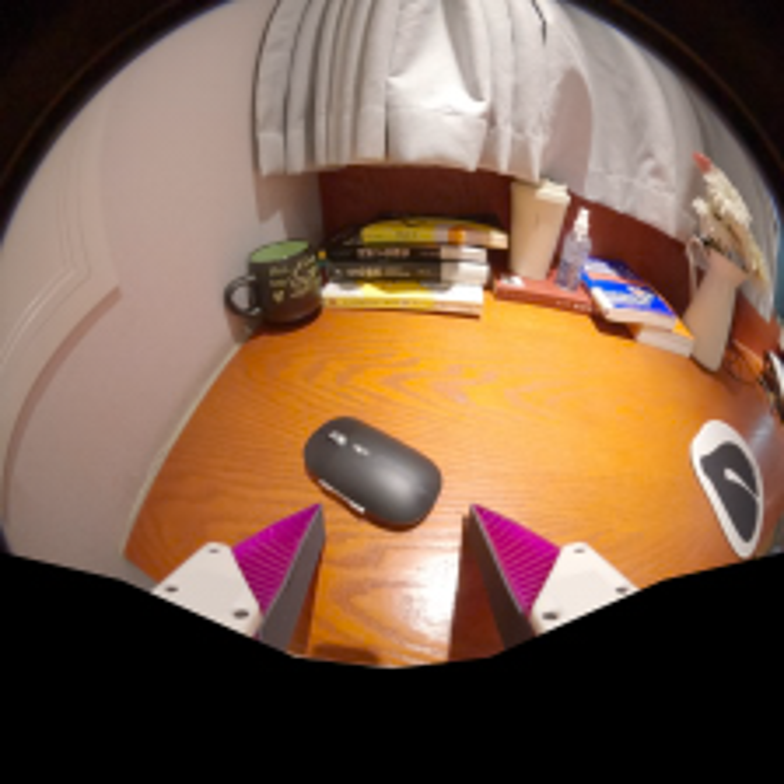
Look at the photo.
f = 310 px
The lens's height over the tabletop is 20 centimeters.
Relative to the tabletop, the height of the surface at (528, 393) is 0 centimeters.
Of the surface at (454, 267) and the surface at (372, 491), the surface at (372, 491) is lower.
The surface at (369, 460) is 3 centimeters above the tabletop.
